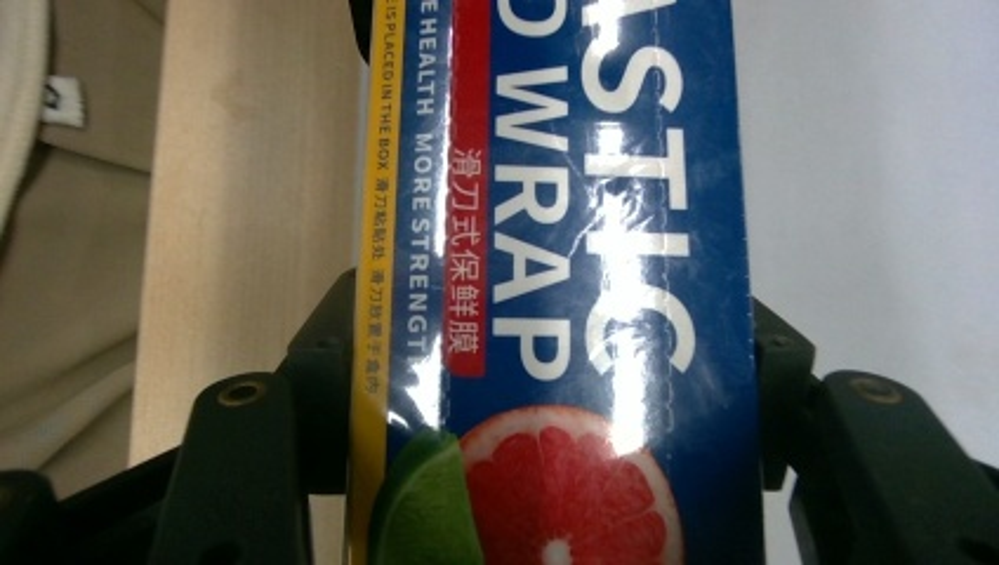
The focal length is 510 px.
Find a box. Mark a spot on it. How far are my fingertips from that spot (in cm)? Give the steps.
Where the fingertips would meet: pixel (539, 311), depth ≈ 11.2 cm
Box: pixel (552, 417), depth ≈ 6.6 cm
Forward = object depth - fingertip depth = 6.6 - 11.2 = -4.6 cm
Right of the fingertips ≈ -0.2 cm
Down from the fingertips ≈ 1.1 cm
Distance = √(forward² + right² + down²) = √((-4.6)² + (-0.2)² + 1.1²) = 4.7 cm
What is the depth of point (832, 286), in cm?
17.1
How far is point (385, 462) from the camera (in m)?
0.066
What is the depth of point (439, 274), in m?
0.069
